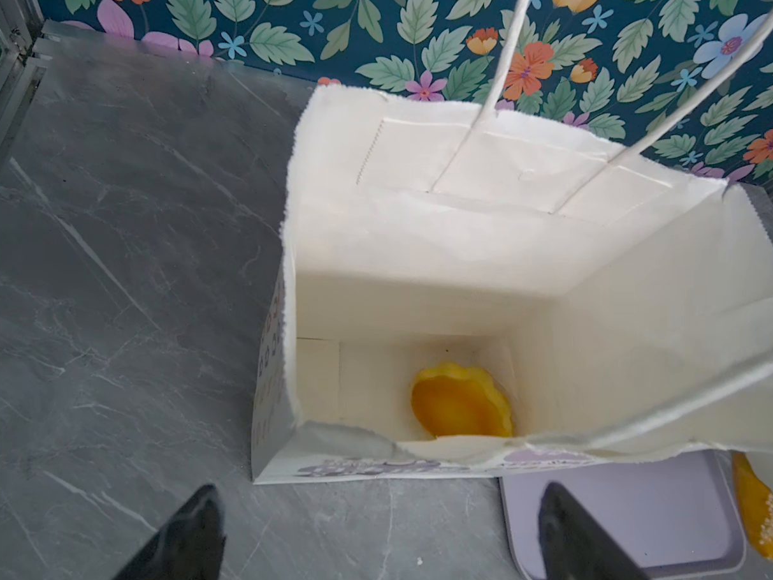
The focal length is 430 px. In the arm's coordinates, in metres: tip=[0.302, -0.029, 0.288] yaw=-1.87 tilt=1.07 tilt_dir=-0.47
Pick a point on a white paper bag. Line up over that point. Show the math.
White paper bag: at (386, 207)
Where the gripper would land: (268, 550)
Offset right in the image ~ 0.021 m
Offset up in the image ~ 0.132 m
Image right, in the arm's axes = (cos(yaw), sin(yaw)) = (cos(-1.87), sin(-1.87)) = (-0.295, -0.956)
Image up, in the arm's axes = (-sin(yaw), cos(yaw)) = (0.956, -0.295)
Move = offset right * image right + offset up * image up = 0.021 * (-0.295, -0.956) + 0.132 * (0.956, -0.295) = (0.120, -0.059) m
Goal = tip + move = (0.302, -0.029) + (0.120, -0.059) = (0.422, -0.088) m
Distance to move = sqrt(0.120**2 + (-0.059)**2) = 0.134 m
Lined up already (within 0.02 m)? 0.134 >= 0.02, so no
